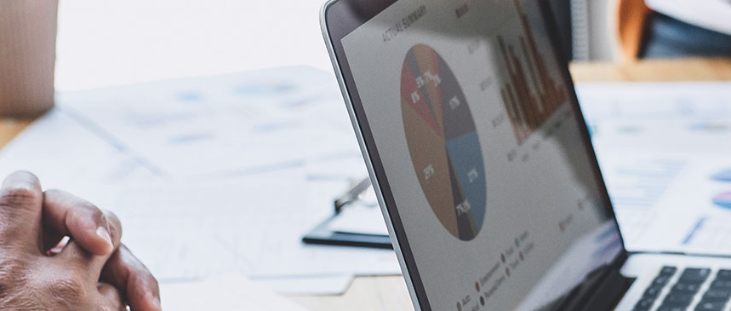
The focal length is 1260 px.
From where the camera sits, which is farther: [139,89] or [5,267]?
[139,89]

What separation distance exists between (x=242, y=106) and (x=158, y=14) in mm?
955

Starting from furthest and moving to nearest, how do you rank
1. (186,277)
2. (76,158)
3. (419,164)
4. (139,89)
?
(139,89) → (76,158) → (186,277) → (419,164)

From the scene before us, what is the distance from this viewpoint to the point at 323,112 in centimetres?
147

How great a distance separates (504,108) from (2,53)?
0.77 meters

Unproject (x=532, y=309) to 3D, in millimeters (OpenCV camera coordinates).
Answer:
(105, 97, 786)

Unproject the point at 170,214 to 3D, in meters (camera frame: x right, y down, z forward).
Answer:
(-0.17, 0.05, 1.16)

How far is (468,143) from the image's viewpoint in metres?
0.77

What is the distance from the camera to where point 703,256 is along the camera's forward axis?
1.00 meters

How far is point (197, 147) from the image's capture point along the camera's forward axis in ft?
4.47

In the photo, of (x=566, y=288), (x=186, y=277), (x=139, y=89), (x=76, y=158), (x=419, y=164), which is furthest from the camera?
(x=139, y=89)

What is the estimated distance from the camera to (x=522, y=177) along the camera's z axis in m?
0.83

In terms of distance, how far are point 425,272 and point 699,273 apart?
13.3 inches

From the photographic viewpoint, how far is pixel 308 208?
1183 millimetres

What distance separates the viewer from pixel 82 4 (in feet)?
7.70

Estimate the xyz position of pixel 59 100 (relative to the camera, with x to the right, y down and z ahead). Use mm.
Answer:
(-354, -63, 1533)

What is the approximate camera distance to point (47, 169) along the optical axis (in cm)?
130

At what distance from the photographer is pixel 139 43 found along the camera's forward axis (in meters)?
2.42

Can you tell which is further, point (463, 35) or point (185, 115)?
point (185, 115)

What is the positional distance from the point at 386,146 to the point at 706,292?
0.34 meters

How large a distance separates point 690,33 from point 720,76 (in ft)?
0.41

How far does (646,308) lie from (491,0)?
24 centimetres

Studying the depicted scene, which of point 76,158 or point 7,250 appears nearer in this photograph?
point 7,250
